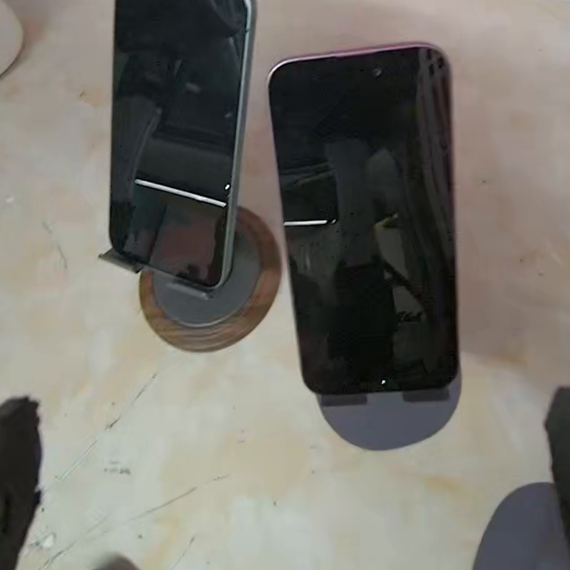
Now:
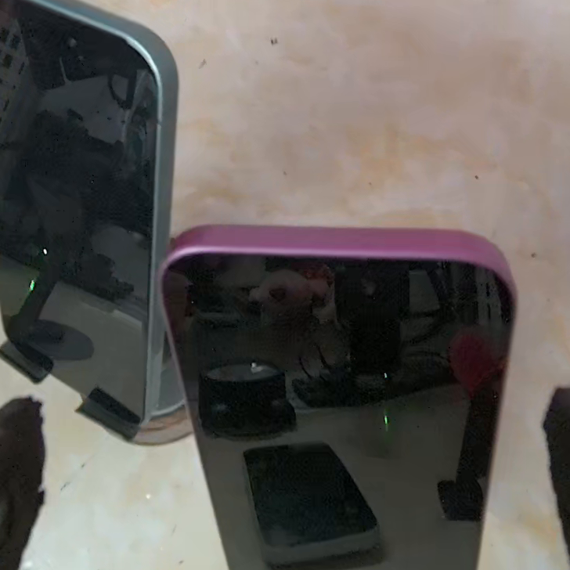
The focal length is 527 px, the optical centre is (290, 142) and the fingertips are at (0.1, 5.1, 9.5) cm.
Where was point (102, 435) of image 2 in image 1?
[169, 351]
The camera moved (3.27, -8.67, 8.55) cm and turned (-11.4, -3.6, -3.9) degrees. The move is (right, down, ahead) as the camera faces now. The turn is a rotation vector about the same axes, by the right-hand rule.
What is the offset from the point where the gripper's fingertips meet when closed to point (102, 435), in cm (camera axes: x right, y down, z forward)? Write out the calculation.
Same point in image 1: (169, 351)
Lens distortion: small
Without the rotation = (169, 351) rotated by (11.4, 3.6, 3.9) degrees = (199, 229)
Parallax in y = 229 − 435 = -206 px
Pixels from centre = 229 − 142 = 87 px
Depth = (focal length × move down − pixels from centre × move ahead) ÷ parallax = (527 × (-8.67) − 87 × 8.55) ÷ (-206) = (-4569.09 − 743.85) ÷ (-206) = -5312.94 ÷ (-206) = 25.8 cm
Right of the camera ≈ -9.2 cm
Down from the camera ≈ 13.4 cm
From the fingertips = (right, down, depth) − fingertips = (-9.2, 13.4, 25.8) − (0.1, 5.1, 9.5) = (-9.3, 8.3, 16.3) cm
Between the fingers? no
